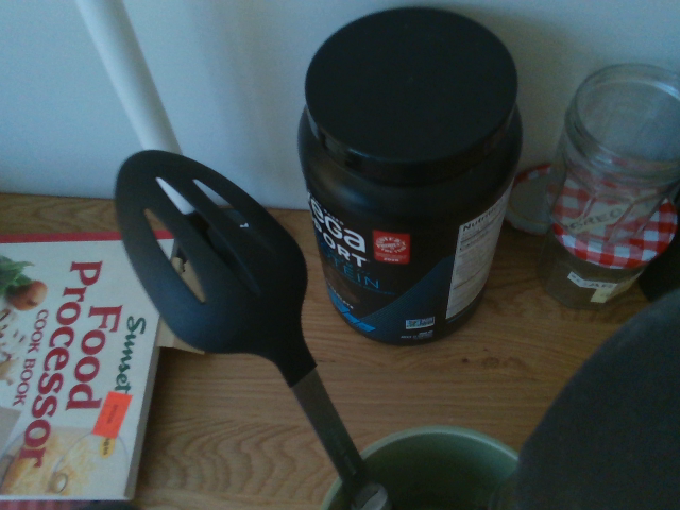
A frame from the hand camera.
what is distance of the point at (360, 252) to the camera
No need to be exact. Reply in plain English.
The camera is separated from the point at (360, 252) by 38 centimeters.
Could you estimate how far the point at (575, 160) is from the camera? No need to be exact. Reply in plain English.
From the viewpoint of this photo, the point at (575, 160) is 40 centimeters away.
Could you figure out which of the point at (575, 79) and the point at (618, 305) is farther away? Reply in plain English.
Checking the point at (575, 79) against the point at (618, 305), the farther from the camera turns out to be the point at (618, 305).
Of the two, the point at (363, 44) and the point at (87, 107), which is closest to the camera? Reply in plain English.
Comparing the point at (363, 44) with the point at (87, 107), the nearer to the camera is the point at (363, 44).
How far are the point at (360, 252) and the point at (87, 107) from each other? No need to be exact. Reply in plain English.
The direct distance between the point at (360, 252) and the point at (87, 107) works out to 25 centimeters.
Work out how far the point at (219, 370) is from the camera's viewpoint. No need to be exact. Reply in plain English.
The estimated depth of the point at (219, 370) from the camera is 51 centimeters.
